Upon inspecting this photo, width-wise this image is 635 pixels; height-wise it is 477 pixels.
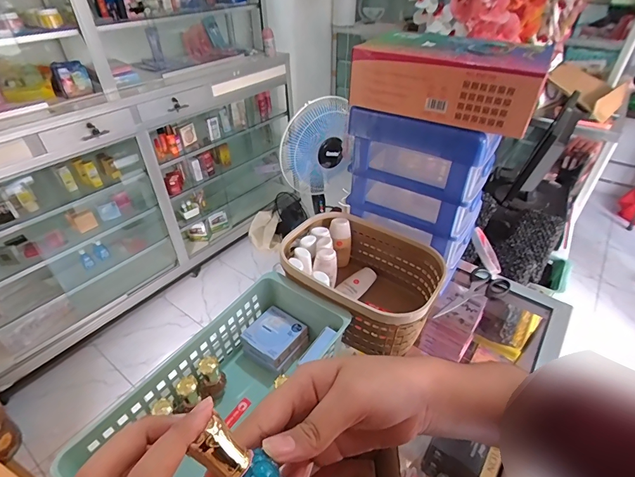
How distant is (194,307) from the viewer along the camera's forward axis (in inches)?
71.41

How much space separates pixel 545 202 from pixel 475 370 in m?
0.934

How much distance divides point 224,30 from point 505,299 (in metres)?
2.109

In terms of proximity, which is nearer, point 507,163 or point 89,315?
point 89,315

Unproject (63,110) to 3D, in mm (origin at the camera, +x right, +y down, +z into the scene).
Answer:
(-993, -501, 1399)

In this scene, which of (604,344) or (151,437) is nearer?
(151,437)

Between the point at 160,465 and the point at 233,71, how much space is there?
182.3 centimetres

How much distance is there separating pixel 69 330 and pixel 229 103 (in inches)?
51.18

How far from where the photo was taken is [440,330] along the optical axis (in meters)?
0.642

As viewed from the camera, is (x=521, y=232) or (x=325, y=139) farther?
(x=325, y=139)

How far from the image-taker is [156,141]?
163.4 centimetres

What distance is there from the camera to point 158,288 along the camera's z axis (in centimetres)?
182.8

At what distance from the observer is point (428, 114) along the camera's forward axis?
42.4 centimetres

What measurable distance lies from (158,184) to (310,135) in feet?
2.423

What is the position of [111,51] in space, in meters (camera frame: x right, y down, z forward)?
(-0.996, -0.905, 1.732)

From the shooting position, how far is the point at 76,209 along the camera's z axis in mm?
1470

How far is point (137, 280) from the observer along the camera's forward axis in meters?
1.753

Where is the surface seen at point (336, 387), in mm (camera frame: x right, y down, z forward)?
(11, 89, 213)

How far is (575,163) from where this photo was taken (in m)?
1.128

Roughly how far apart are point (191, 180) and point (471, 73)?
5.466 ft

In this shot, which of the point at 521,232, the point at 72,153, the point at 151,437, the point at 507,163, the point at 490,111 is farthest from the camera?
the point at 507,163

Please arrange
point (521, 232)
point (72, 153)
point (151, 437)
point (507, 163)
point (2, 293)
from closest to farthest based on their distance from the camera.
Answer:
1. point (151, 437)
2. point (521, 232)
3. point (72, 153)
4. point (2, 293)
5. point (507, 163)

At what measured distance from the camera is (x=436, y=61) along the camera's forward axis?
1.263 feet
